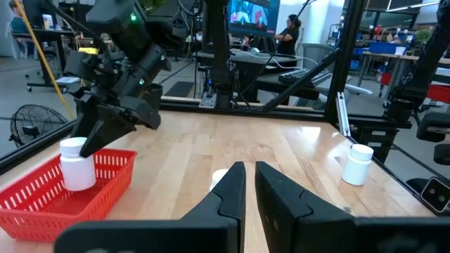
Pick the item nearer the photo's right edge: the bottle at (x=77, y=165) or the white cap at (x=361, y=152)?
The white cap.

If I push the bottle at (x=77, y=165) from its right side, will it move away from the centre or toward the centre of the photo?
Away from the centre.

